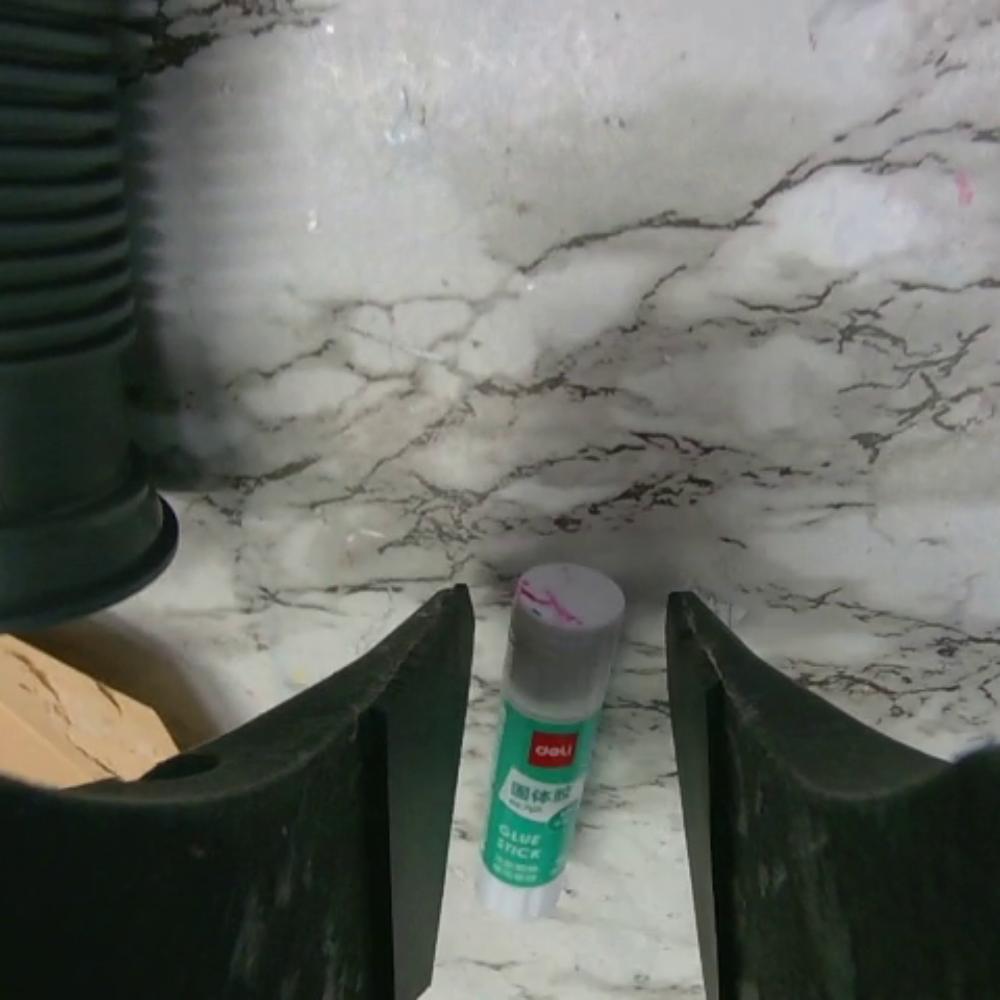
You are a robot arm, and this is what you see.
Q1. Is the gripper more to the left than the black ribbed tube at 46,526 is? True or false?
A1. False

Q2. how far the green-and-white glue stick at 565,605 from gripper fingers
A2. I'd put it at 0.2 in.

